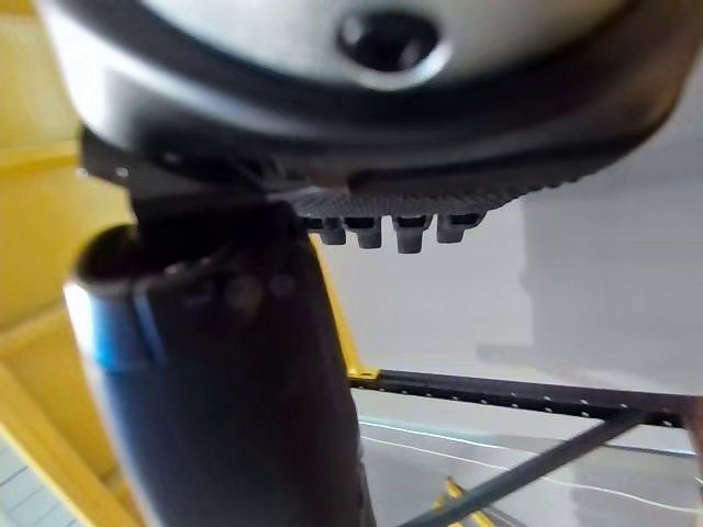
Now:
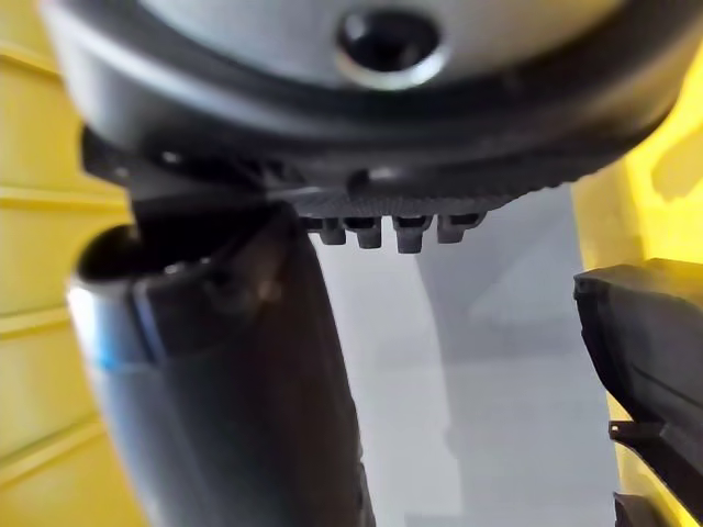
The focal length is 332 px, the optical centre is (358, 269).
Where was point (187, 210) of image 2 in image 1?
on the gripper
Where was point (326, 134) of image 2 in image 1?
moved
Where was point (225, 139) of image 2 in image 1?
on the gripper
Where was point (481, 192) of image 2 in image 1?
on the gripper
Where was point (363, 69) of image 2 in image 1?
moved
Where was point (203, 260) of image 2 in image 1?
on the gripper
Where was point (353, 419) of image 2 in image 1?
on the gripper
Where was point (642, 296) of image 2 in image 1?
out of view
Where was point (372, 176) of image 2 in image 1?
moved
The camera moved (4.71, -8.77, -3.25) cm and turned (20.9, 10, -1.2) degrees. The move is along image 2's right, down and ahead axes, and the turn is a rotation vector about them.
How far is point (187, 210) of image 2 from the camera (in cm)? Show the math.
In image 1: it moves with the camera, so can't triangulate
Estimated depth ≈ 5.1 cm
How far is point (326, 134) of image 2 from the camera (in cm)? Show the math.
In image 1: it moved, so can't triangulate
Estimated depth ≈ 6.5 cm
